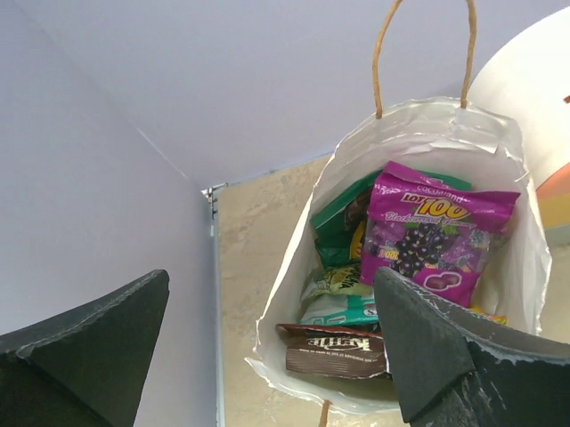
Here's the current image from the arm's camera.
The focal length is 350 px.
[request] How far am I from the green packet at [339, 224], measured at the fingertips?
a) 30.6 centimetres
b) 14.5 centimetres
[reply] a
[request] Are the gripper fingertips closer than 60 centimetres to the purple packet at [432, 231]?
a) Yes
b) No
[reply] a
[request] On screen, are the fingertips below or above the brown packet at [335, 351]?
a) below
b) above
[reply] b
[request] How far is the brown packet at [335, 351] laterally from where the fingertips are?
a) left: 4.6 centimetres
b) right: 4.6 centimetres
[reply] b
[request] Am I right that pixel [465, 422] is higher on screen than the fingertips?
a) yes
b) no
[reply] b
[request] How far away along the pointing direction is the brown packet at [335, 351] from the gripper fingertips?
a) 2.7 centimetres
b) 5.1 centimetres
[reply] a
